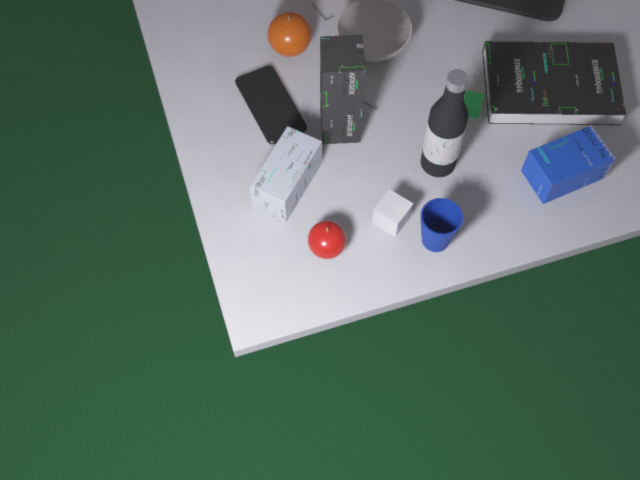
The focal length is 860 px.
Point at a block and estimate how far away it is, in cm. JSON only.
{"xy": [473, 103], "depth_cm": 145.6}
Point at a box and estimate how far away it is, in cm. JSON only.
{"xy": [341, 88], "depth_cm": 131.8}
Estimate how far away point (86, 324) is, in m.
2.11
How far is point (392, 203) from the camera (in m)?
1.35
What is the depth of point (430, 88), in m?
1.51
